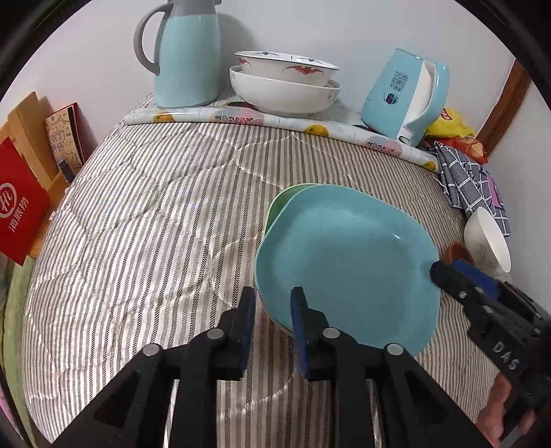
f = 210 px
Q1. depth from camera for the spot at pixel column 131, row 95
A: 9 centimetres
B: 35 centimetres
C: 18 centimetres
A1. B

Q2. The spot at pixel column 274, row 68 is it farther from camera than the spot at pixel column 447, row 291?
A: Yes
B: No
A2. A

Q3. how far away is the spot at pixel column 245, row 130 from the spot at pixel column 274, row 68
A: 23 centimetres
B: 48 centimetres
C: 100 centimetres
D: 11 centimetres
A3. D

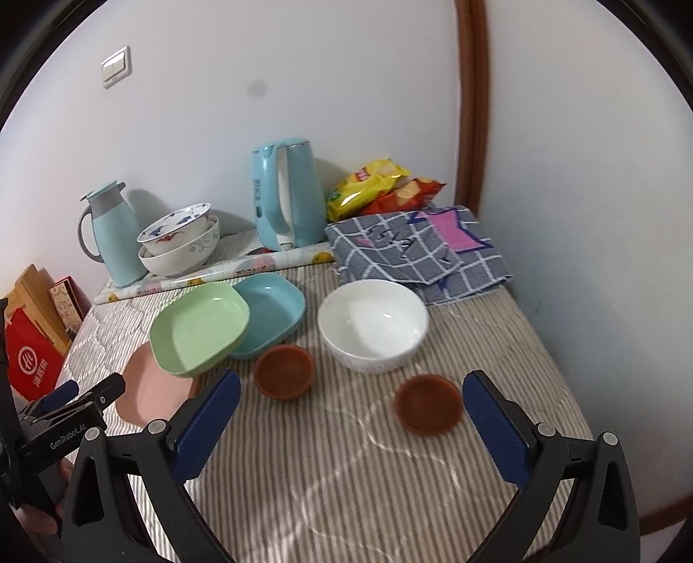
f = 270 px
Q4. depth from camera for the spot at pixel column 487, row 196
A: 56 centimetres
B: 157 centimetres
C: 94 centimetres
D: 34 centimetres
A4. A

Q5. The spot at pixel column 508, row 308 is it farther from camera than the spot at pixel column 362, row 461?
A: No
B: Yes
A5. B

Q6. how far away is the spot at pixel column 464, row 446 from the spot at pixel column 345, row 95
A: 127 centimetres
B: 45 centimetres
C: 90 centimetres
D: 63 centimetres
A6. D

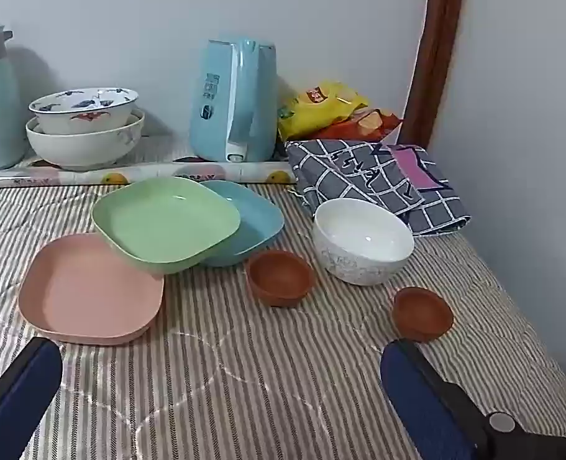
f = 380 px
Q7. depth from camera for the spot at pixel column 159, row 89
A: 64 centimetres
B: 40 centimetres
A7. A

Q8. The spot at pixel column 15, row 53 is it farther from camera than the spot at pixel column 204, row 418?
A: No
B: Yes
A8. B

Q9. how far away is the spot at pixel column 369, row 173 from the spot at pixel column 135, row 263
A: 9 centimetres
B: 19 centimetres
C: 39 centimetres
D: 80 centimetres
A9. C

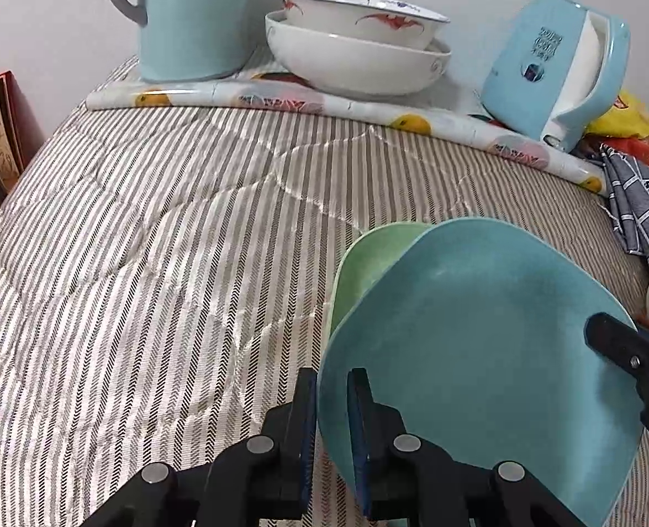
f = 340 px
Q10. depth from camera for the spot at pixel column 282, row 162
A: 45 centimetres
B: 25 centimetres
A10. B

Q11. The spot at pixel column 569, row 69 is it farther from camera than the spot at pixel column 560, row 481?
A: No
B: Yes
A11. B

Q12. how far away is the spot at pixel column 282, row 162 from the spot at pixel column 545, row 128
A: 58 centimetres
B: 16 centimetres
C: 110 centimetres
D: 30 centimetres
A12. D

